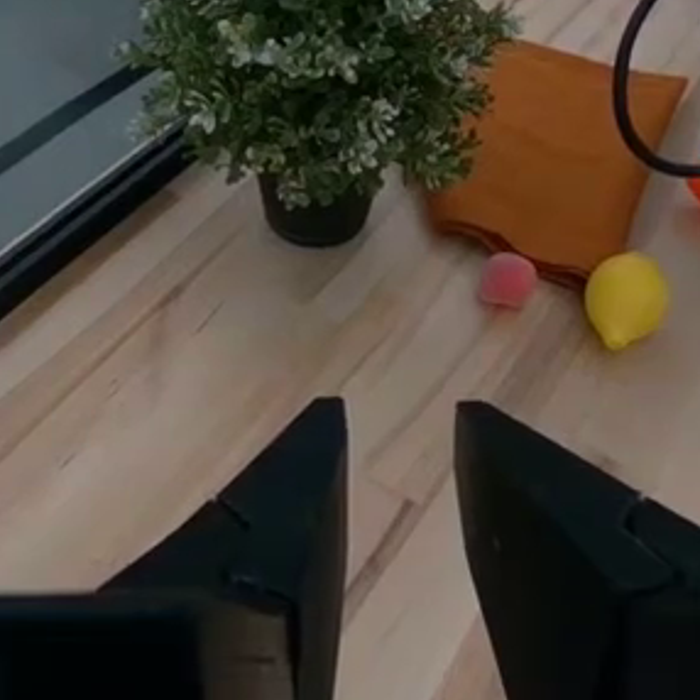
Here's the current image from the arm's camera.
If the lemon tows the potted plant behind it, which way is the pair heading in the image, left or right?
Answer: Right.
If a sheet were pulled sideways across the picture so it covered the lemon before the potted plant, which side would it come from, right or left?
Answer: Right.
Suppose the image is rotated 180 degrees. Which of the potted plant or the lemon would end up nearer the top edge?
Answer: The lemon.
If this photo were flipped upside down, would the potted plant appear below the lemon?
Answer: Yes.
